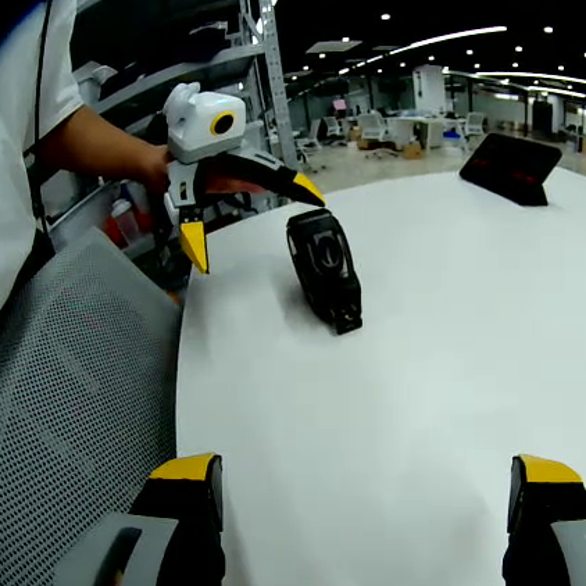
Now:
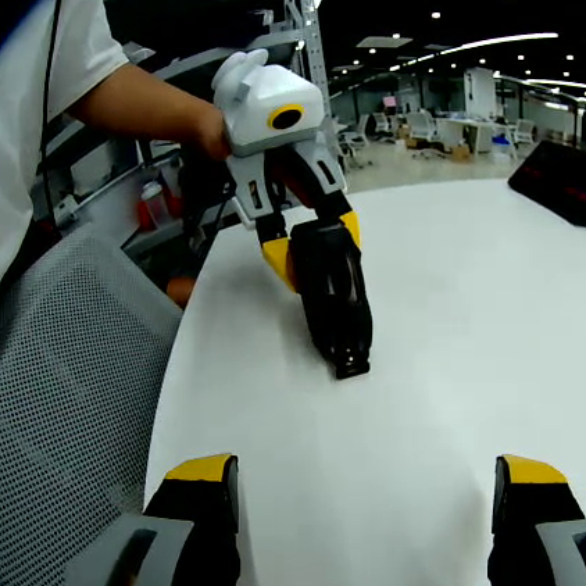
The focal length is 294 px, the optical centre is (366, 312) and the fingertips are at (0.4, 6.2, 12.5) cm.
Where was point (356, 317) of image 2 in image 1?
[348, 286]
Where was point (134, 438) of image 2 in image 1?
[147, 427]
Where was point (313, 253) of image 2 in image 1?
[309, 238]
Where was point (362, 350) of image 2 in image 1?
[355, 311]
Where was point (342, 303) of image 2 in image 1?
[335, 275]
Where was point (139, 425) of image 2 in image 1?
[154, 414]
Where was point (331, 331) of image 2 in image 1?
[329, 298]
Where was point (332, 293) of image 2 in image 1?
[330, 265]
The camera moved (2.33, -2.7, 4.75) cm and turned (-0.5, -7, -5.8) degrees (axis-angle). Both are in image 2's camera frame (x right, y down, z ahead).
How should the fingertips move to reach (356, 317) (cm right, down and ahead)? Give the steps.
In image 1: (348, 286)
Lens distortion: small
Corrected for the turn = (348, 286) rotated by (0.5, 7, 5.8) degrees = (387, 284)
Parallax in y = 284 - 317 = -33 px
Pixels from centre = 284 - 312 = -28 px
Depth = (focal length * move down - pixels from centre * move ahead) / parallax = (294 * (-2.7) - (-28) * 4.75) / (-33) = (-793.8 - (-133)) / (-33) = -660.8 / (-33) = 20.0 cm
Right of the camera = (x - centre x) * depth / focal length = (356 - 366) * 20.0 / 294 = -0.7 cm
Down from the camera = (y - centre y) * depth / focal length = (317 - 312) * 20.0 / 294 = 0.3 cm
From the fingertips = (right, down, depth) - fingertips = (-0.7, 0.3, 20.0) - (0.4, 6.2, 12.5) = (-1.1, -5.9, 7.5) cm
Would the fingertips close on that exact spot? no
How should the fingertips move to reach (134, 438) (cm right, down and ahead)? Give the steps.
In image 1: (147, 427)
Lens distortion: too large to triangulate
Depth by eye ≈ 17.1 cm
Right of the camera ≈ -19.3 cm
Down from the camera ≈ 10.4 cm
From the fingertips = (right, down, depth) - fingertips = (-19.3, 10.4, 17.1) - (0.4, 6.2, 12.5) = (-19.7, 4.2, 4.6) cm
Would the fingertips close on that exact spot? no
